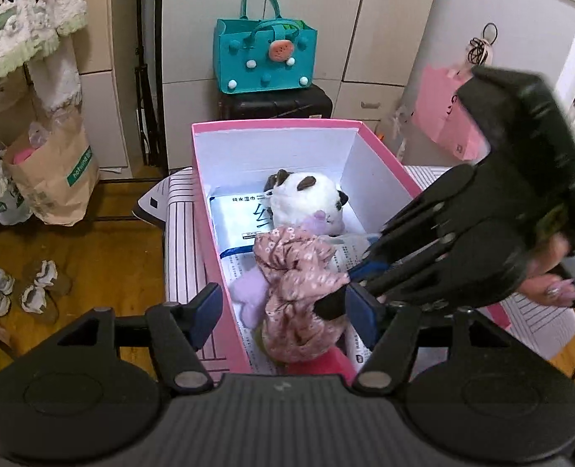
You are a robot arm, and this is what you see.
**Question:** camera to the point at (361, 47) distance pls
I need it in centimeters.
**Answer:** 103.3 centimeters

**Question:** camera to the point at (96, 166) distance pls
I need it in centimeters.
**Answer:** 99.6 centimeters

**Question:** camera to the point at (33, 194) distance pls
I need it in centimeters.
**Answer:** 73.2 centimeters

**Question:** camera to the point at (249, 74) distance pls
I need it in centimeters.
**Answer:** 82.4 centimeters

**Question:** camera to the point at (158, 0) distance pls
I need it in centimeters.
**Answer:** 54.1 centimeters

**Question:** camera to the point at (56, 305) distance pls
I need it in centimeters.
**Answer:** 85.5 centimeters

